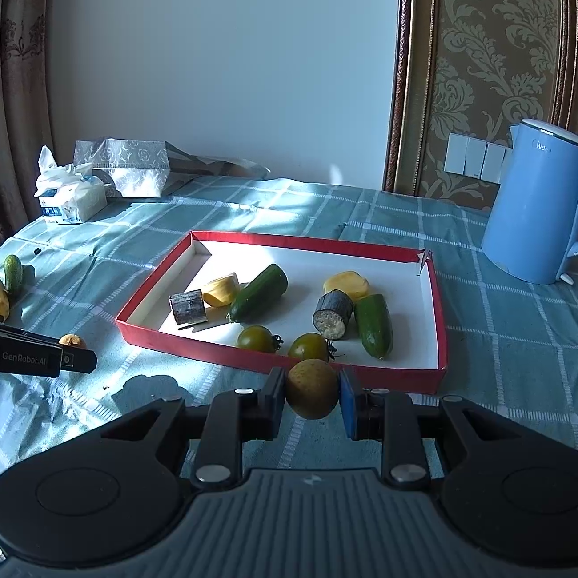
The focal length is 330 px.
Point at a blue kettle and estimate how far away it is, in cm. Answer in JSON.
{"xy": [530, 239], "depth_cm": 40.1}
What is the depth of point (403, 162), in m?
0.666
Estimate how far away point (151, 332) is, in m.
0.284
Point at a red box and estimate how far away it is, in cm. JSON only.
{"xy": [140, 330], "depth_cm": 28.5}
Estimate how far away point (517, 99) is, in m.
0.517
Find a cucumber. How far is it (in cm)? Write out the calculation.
Pixel: (258, 295)
Opposite edges: (246, 285), (267, 308)
Size in pixels = √((267 − 246)² + (308 − 285)²) = 31 px
True size ≈ 3.2 cm
Depth = focal length × true size / size in pixels = 330 × 3.2 / 31 = 34.1 cm
